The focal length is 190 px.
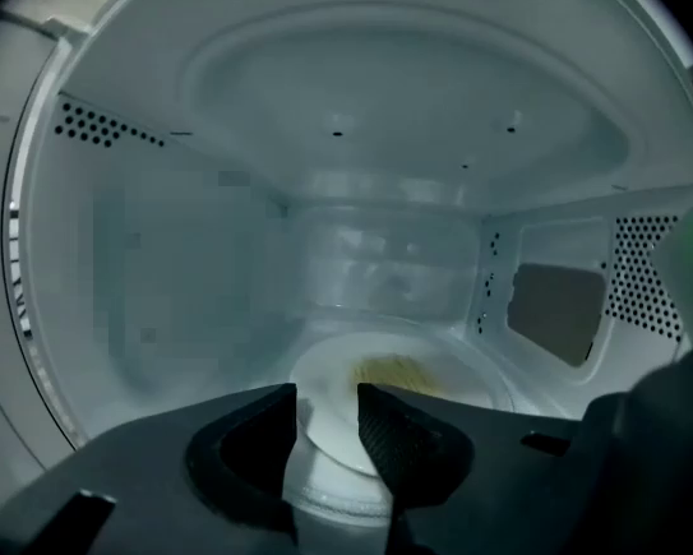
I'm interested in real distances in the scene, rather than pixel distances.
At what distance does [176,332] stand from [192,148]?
138 millimetres

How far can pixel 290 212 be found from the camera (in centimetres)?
25.4

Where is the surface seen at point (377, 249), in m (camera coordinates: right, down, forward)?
(0.043, -0.040, 0.271)

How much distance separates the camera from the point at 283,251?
0.832 feet

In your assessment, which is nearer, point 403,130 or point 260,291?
point 403,130

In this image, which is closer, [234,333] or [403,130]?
[403,130]

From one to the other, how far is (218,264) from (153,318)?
2.89 inches

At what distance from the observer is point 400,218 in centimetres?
26.2

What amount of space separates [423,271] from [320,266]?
146 mm

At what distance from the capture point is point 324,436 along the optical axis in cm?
9.8

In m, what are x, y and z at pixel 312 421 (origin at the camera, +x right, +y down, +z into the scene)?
(-0.022, 0.099, 0.110)

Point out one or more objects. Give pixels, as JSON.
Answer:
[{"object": "glass tray", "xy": [338, 516]}, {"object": "plate", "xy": [453, 382]}]

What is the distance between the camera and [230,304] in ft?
0.553

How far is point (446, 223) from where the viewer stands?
0.259 meters

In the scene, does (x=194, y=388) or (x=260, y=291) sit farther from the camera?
(x=260, y=291)

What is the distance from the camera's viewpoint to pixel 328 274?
0.913 ft

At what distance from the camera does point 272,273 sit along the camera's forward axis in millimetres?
240

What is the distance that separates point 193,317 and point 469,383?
0.250m
